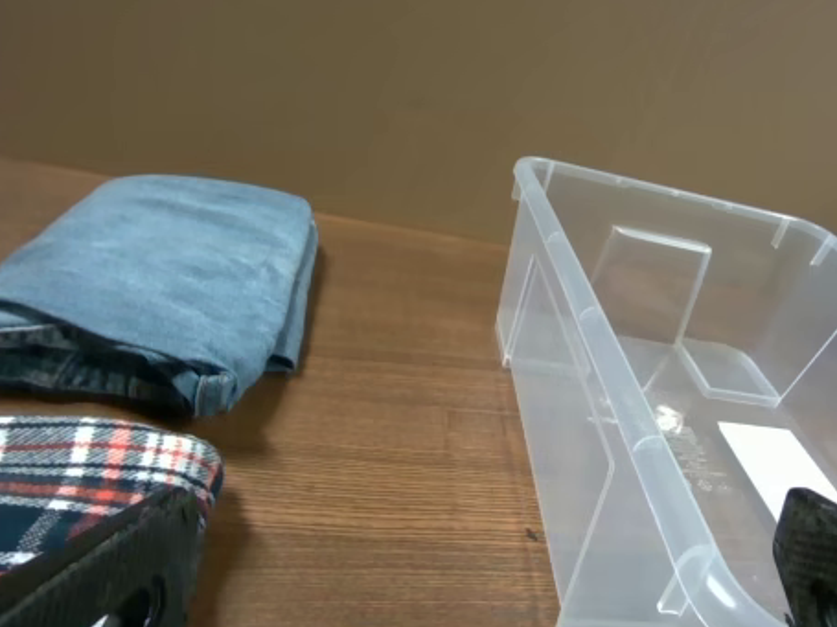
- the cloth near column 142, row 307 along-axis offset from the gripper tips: 217 mm
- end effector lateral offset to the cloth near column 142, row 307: 190 mm left
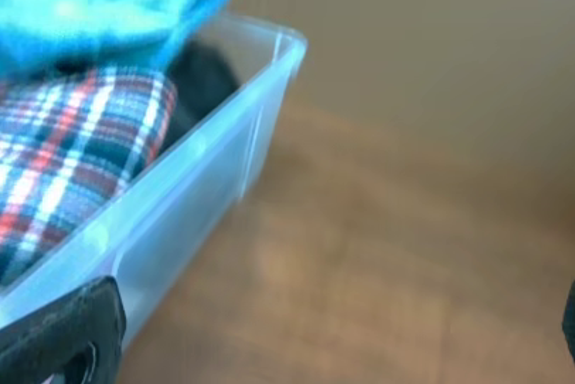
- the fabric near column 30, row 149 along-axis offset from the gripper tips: 122 mm
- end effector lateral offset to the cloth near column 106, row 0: 212 mm left
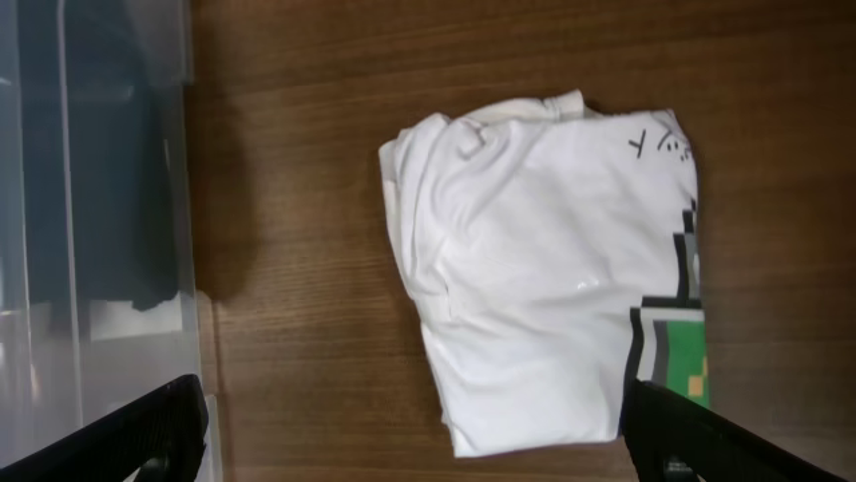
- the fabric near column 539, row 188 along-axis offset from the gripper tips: 140 mm
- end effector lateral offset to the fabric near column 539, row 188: 58 mm right
